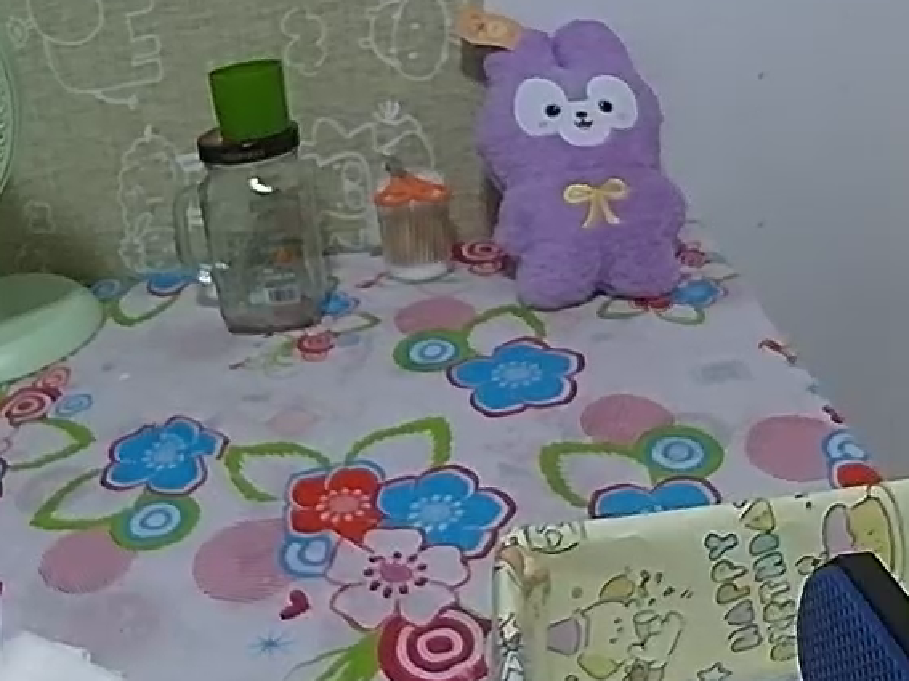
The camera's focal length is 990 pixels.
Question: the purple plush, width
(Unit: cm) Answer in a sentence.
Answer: I'd put it at 12.3 cm.

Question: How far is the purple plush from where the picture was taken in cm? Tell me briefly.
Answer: Roughly 69.9 cm from the viewpoint.

